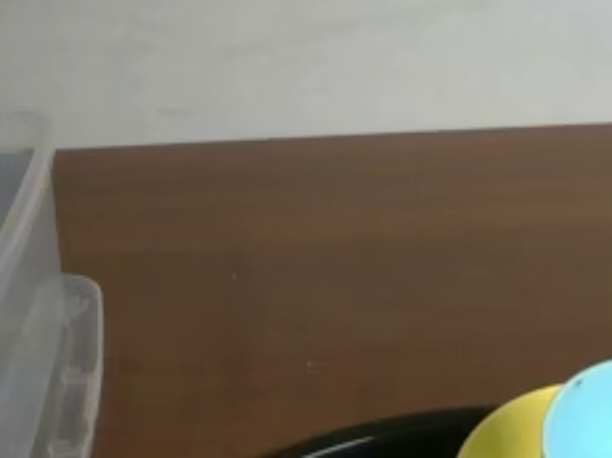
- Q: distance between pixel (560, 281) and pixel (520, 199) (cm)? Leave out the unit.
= 9.7
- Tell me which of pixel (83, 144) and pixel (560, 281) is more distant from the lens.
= pixel (83, 144)
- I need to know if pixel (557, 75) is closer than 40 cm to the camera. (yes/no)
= no
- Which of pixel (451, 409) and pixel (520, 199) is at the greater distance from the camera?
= pixel (520, 199)
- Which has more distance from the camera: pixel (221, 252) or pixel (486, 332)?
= pixel (221, 252)
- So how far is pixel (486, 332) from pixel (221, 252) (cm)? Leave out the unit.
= 16.0
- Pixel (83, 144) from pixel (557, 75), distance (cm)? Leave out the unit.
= 34.5
